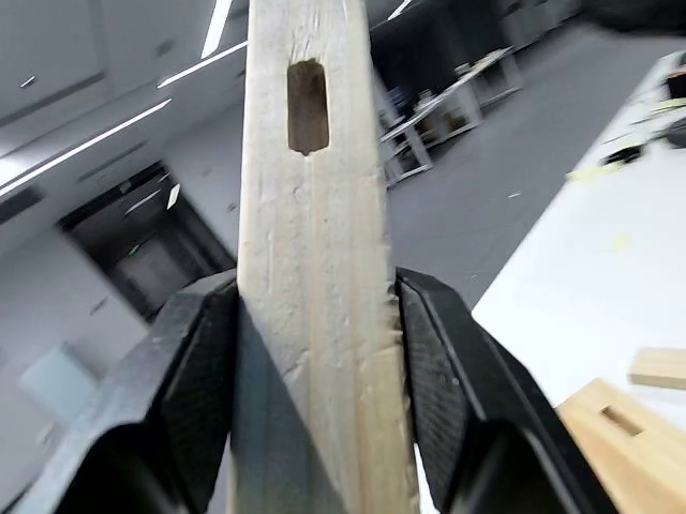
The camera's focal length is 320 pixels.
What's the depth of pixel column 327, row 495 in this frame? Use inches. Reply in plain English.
That's 2.6 inches.
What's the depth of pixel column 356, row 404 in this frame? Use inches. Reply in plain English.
That's 2.8 inches.
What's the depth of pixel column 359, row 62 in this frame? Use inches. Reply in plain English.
That's 3.9 inches.
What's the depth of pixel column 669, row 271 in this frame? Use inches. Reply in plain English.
That's 17.7 inches.
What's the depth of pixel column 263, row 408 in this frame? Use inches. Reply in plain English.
That's 2.8 inches.
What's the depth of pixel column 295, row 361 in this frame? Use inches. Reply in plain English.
That's 2.9 inches.
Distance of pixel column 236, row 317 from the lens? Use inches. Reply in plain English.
The camera is 3.1 inches from pixel column 236, row 317.
